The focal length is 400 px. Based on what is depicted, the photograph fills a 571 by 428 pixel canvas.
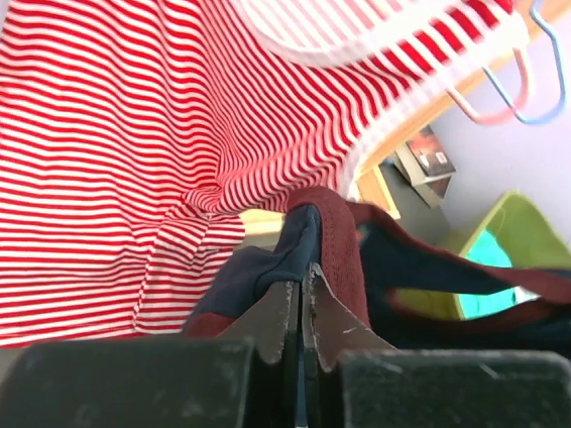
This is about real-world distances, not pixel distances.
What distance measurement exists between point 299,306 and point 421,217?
71.9 cm

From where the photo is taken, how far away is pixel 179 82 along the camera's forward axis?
359 millimetres

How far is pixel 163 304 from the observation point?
0.411m

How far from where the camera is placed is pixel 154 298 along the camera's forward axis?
0.407 meters

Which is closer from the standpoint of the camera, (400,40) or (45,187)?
(400,40)

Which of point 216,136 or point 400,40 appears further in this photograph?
point 216,136

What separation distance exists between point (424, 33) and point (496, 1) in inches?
1.36

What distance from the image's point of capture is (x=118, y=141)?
38.7 cm

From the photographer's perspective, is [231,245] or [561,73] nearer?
[231,245]

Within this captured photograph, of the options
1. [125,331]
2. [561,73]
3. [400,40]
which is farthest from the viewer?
[561,73]

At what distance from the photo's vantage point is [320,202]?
162mm

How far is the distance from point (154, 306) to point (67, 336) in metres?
0.081

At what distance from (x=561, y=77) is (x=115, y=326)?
793 millimetres

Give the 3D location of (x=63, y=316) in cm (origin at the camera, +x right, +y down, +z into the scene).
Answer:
(-20.7, 9.5, 36.9)

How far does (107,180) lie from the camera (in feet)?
1.302

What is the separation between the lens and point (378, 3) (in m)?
0.211

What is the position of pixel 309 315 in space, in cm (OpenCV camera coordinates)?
(0.6, 2.4, 9.4)

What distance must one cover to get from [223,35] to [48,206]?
0.223 m

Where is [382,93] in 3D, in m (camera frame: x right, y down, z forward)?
(0.059, -0.073, 0.237)

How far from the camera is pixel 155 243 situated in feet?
1.330

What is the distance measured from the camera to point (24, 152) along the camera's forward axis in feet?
1.165

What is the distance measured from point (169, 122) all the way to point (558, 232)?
2.319ft

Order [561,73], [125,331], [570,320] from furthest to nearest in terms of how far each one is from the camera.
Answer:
[561,73] → [125,331] → [570,320]
